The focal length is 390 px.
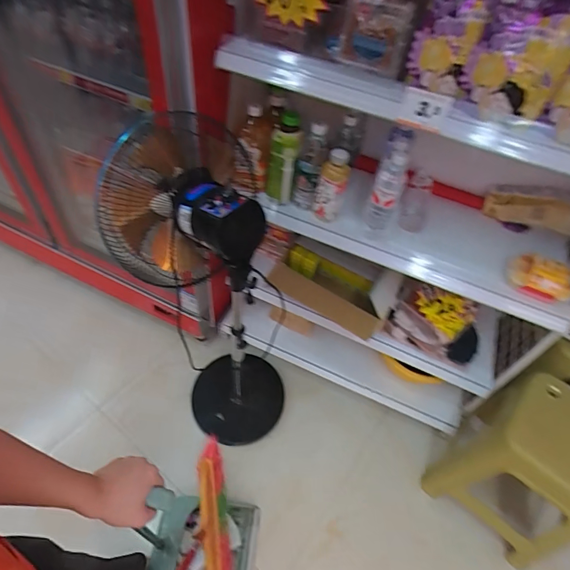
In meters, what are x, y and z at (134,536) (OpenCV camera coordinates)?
(-0.386, 0.644, 0.988)

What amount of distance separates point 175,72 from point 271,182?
0.315m

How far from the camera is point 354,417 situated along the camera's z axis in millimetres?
1281

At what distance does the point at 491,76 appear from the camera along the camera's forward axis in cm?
60.7

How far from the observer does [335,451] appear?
4.022ft

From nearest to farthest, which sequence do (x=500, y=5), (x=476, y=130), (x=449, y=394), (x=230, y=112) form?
(x=500, y=5), (x=476, y=130), (x=230, y=112), (x=449, y=394)

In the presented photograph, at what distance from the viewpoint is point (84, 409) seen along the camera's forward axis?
54.85 inches

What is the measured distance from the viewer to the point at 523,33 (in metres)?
0.569

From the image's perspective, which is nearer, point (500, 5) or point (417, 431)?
point (500, 5)

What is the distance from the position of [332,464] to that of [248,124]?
1.010 m

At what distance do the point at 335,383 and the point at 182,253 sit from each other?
2.360 feet

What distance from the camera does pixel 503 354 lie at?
3.789 feet

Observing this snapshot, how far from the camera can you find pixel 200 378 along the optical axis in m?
1.362

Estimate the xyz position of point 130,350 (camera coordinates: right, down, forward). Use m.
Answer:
(-0.589, 0.248, 1.472)

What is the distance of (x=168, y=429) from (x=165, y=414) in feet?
0.194

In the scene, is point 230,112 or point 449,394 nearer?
point 230,112

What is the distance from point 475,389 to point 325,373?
0.453 metres

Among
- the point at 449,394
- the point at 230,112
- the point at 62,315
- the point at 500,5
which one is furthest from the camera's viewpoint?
the point at 62,315

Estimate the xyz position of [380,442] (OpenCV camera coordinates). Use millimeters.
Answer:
(309, 508, 1247)

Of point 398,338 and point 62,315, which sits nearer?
point 398,338

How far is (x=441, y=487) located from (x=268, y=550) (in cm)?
51.1

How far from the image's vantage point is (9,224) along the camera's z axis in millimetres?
1477

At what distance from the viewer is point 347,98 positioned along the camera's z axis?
0.740 m
